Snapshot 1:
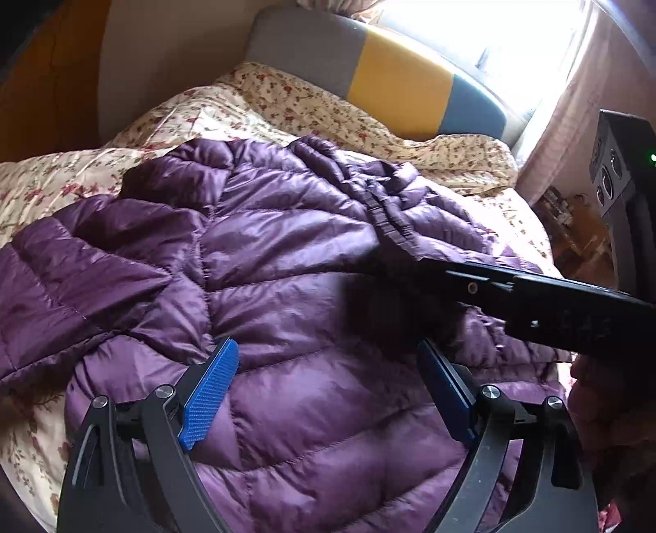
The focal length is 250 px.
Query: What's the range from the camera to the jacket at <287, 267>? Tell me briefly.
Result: About 16.2 centimeters from the camera.
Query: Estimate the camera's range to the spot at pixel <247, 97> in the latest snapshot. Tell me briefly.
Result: It's roughly 62.5 centimeters from the lens.
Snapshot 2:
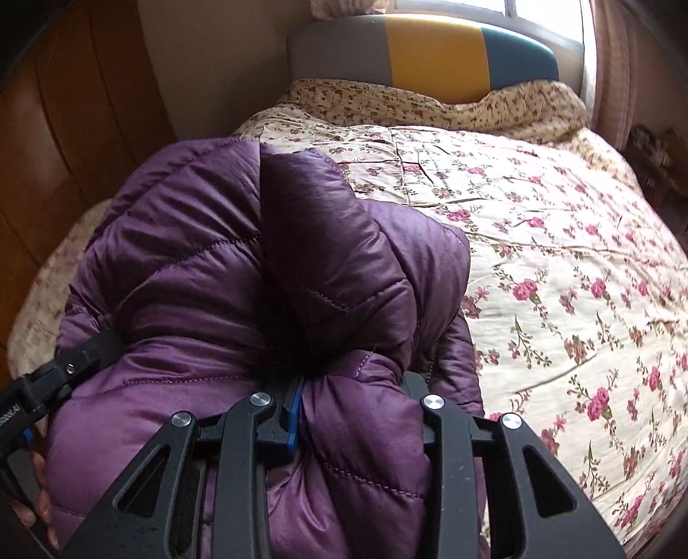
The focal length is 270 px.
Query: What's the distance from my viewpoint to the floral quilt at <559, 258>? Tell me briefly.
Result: The camera is 20.1 centimeters from the floral quilt at <559, 258>.
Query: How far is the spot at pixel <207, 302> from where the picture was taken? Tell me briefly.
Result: Its depth is about 10.5 centimeters.
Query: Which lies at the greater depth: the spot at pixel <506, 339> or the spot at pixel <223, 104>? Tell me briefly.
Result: The spot at pixel <223, 104>.
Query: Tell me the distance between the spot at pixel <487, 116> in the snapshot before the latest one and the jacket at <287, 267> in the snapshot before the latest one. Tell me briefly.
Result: About 117.8 centimeters.
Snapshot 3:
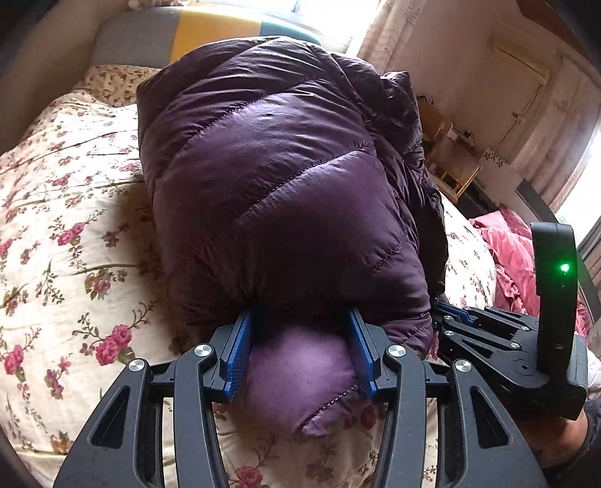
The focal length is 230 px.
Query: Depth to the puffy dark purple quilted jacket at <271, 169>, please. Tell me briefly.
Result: Somewhere near 8.8 centimeters.
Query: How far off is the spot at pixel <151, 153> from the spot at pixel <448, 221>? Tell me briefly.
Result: 50.1 centimeters or so.
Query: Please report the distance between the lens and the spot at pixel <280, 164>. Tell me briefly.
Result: It's 8.8 centimeters away.
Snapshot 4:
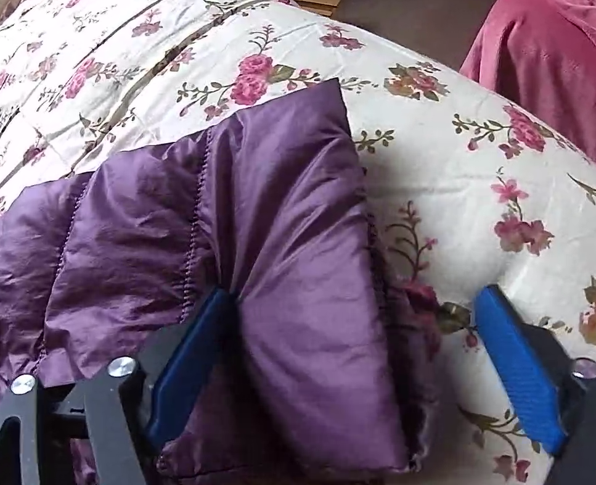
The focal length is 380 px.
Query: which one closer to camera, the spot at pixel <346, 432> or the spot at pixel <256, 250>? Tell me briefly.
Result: The spot at pixel <346, 432>, by the look of it.
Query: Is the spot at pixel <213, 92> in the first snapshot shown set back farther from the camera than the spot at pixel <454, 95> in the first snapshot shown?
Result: no
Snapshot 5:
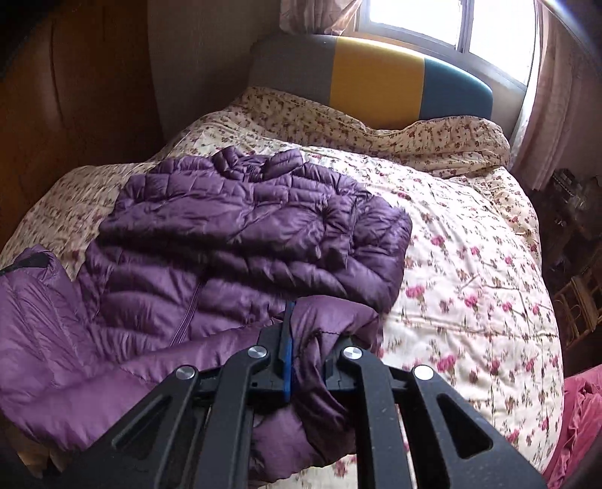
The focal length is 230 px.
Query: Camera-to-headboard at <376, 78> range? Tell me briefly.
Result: 69.7 centimeters from the camera.
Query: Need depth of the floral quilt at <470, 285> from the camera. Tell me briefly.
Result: Estimated at 28.6 centimeters.
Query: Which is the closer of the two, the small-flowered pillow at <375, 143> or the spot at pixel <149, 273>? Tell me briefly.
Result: It's the spot at pixel <149, 273>.
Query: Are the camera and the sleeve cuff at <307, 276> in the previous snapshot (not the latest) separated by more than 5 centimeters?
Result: yes
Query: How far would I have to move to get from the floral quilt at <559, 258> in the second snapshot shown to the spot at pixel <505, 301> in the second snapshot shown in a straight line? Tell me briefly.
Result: I get 10.1 centimeters.
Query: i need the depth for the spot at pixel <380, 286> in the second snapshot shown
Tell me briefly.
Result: Close to 8.9 centimeters.
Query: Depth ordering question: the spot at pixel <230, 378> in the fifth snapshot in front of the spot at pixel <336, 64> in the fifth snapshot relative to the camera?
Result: yes
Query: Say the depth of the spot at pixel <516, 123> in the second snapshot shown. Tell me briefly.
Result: About 70.4 centimeters.
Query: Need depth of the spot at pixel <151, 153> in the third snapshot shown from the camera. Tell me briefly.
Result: Depth: 10.2 centimeters.
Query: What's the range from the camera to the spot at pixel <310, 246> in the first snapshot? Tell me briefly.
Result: Around 18.3 centimeters.
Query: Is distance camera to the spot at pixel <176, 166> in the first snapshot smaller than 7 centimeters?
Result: no
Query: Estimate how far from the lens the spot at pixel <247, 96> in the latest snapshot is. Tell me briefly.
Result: The depth is 82.7 centimeters.
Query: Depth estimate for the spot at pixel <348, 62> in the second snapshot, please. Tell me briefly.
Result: I'd say 69.8 centimeters.
